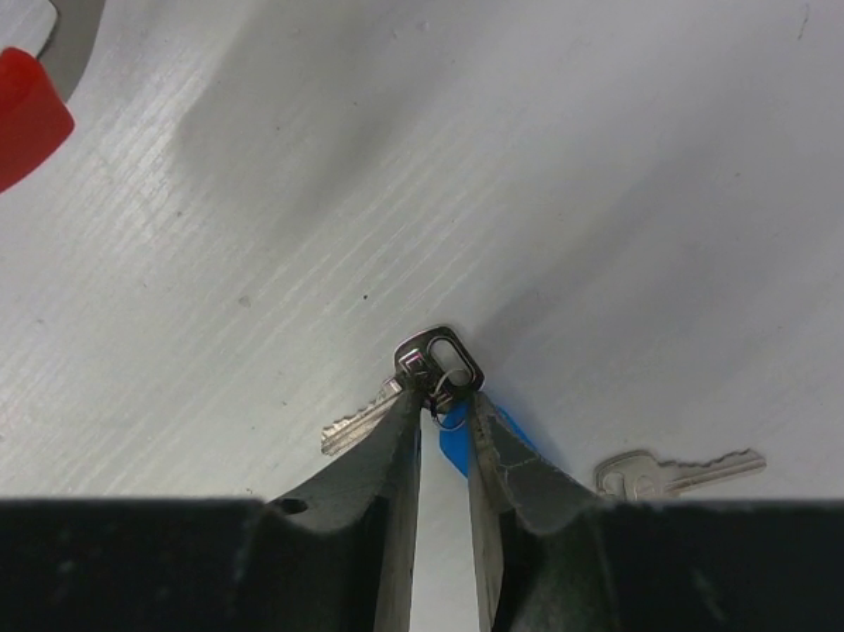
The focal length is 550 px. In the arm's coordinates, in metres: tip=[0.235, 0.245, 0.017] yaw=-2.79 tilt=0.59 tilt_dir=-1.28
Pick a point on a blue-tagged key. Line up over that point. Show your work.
Blue-tagged key: pixel (440, 356)
Where the gripper would land: (443, 393)
Error right in the image ~ -0.001 m
Error up in the image ~ 0.011 m
Image right, in the arm's axes = (cos(yaw), sin(yaw)) = (cos(-2.79), sin(-2.79)) = (-0.939, -0.344)
Image up, in the arm's axes = (-sin(yaw), cos(yaw)) = (0.344, -0.939)
Move = error right * image right + error up * image up = -0.001 * (-0.939, -0.344) + 0.011 * (0.344, -0.939) = (0.005, -0.010) m
Goal = tip + move = (0.235, 0.245) + (0.005, -0.010) = (0.240, 0.235) m
Length of the move = sqrt(0.005**2 + (-0.010)**2) = 0.011 m
Lined up already (within 0.02 m)? 0.011 < 0.02, so yes
